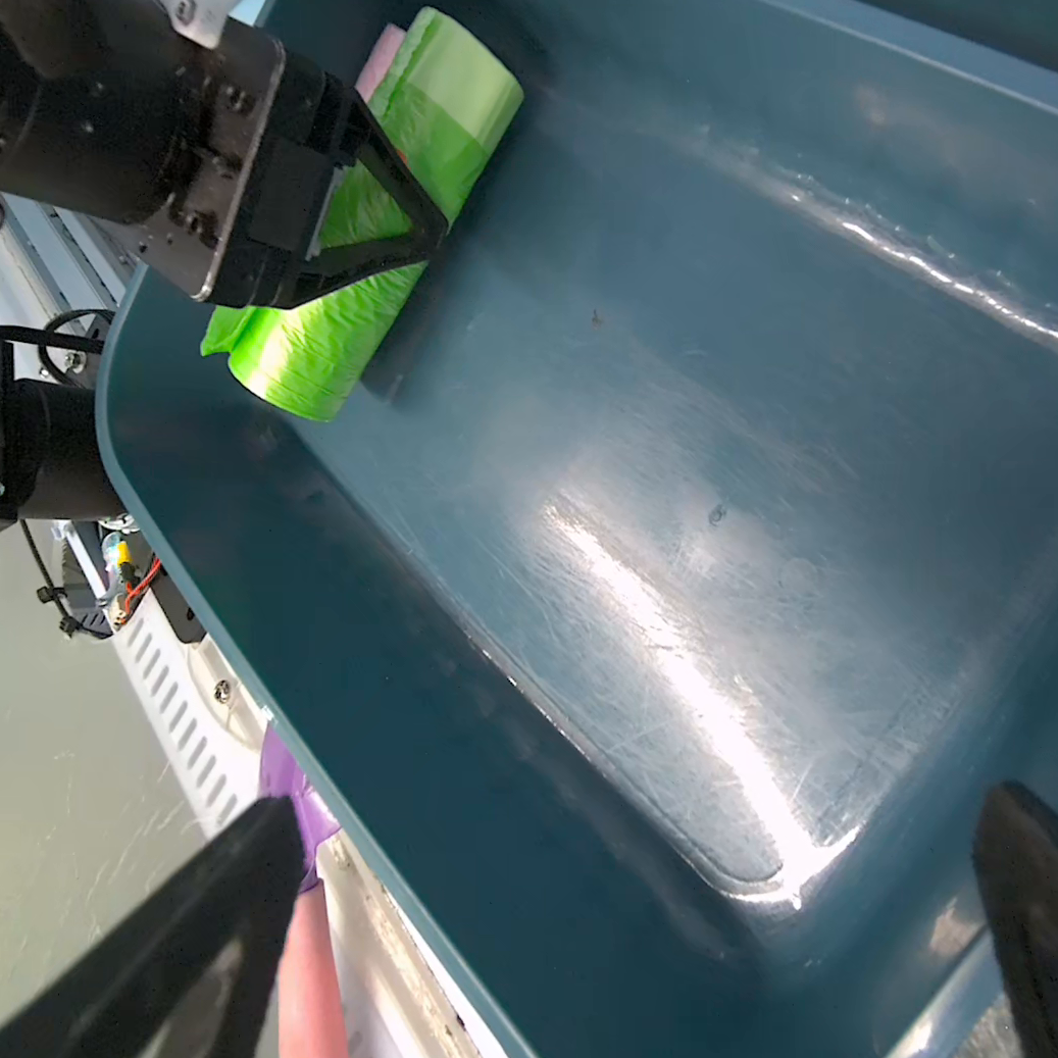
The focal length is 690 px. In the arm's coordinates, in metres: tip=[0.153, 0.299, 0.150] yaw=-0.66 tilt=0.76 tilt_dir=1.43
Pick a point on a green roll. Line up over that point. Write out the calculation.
Green roll: at (449, 92)
Spot straight below the gripper: (811, 708)
Gap right in the picture ≈ -0.109 m
Gap up in the picture ≈ 0.200 m
Picture right, in the arm's axes = (cos(yaw), sin(yaw)) = (cos(-0.66), sin(-0.66)) = (0.790, -0.613)
Picture up, in the arm's axes = (-sin(yaw), cos(yaw)) = (0.613, 0.790)
Move = gap right * picture right + gap up * picture up = -0.109 * (0.790, -0.613) + 0.200 * (0.613, 0.790) = (0.036, 0.225) m
Target = tip + move = (0.153, 0.299) + (0.036, 0.225) = (0.189, 0.524) m
Length of the move = sqrt(0.036^2 + 0.225^2) = 0.228 m
Lined up to begin with (within 0.02 m)? 0.228 >= 0.02, so no
